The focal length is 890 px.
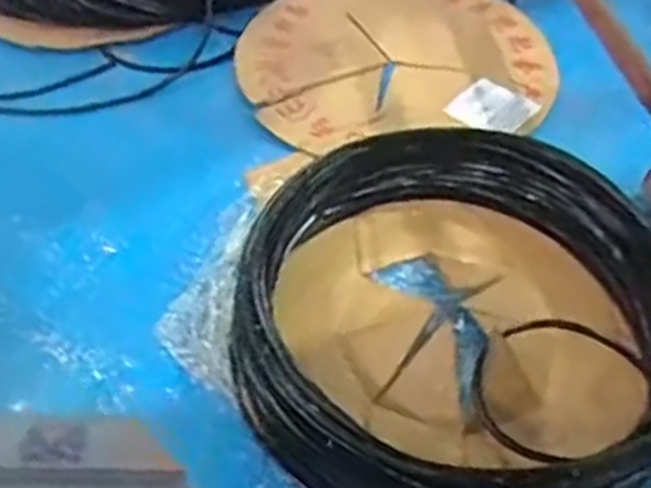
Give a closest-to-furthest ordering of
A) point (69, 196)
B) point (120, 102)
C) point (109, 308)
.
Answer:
point (109, 308) < point (69, 196) < point (120, 102)

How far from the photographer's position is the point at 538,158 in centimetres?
104.3

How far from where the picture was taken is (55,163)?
47.61 inches

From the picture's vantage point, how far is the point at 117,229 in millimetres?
1112

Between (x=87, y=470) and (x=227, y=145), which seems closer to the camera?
(x=87, y=470)

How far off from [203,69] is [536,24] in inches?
20.19

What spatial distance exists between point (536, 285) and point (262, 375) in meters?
0.357

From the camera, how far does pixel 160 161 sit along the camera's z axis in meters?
1.207

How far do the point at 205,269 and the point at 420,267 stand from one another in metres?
0.256

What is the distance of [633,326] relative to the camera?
3.228ft

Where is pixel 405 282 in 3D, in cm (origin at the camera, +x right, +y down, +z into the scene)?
(9.2, 4.4, 103.2)

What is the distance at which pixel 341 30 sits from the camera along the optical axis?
1.335 m

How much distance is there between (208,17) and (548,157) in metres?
0.592

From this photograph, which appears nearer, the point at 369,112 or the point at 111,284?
the point at 111,284

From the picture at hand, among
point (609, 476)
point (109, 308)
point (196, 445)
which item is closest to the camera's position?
point (609, 476)

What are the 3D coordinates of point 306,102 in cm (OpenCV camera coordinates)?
(-2.6, -19.9, 123.3)

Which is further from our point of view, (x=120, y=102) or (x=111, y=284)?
(x=120, y=102)

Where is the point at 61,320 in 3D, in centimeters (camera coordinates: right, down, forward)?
(-30.3, 8.7, 100.9)

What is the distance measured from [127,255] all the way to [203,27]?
1.460 feet

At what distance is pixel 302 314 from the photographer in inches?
40.59

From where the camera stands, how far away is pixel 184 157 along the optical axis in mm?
1205

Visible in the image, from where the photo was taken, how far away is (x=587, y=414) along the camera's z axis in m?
0.928

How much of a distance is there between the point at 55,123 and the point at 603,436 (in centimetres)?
83.9
